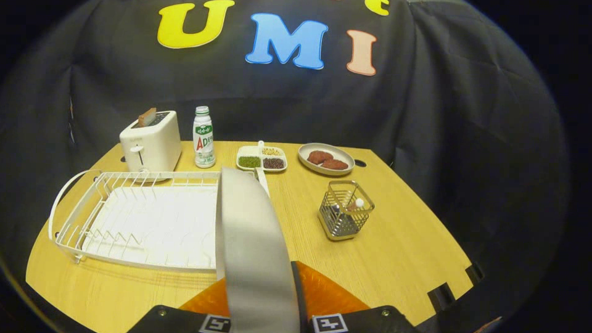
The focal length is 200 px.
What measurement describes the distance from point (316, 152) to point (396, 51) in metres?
0.867

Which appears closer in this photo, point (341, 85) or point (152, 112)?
point (152, 112)

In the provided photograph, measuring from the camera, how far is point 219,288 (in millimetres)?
88

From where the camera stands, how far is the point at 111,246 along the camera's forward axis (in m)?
0.212

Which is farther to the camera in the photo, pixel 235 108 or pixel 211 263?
pixel 235 108

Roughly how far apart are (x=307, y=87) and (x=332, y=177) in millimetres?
499

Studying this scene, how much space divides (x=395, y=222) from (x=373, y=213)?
0.065 m

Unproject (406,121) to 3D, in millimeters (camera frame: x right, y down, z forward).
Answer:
(609, -295, 976)

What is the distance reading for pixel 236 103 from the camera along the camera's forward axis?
77.0 cm

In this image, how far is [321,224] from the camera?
1.310 ft

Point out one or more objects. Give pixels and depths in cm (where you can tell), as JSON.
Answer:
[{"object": "toaster", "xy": [150, 140], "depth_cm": 37.2}, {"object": "white dish rack", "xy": [136, 227], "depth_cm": 27.4}, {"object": "bottle", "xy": [203, 137], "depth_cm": 49.2}, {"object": "little divided snack tray", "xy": [261, 159], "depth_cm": 61.1}, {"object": "plate", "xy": [251, 251]}, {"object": "tabletop", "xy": [402, 251], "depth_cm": 34.3}]

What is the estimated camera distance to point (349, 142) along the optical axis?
103.2 centimetres

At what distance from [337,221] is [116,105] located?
92.2 centimetres

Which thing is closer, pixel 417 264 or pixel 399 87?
pixel 417 264

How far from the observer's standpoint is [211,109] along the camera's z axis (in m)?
0.742

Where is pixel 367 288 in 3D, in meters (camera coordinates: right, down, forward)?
(0.123, 0.221, 0.254)

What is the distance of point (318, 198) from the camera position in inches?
19.51

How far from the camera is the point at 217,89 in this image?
0.711m
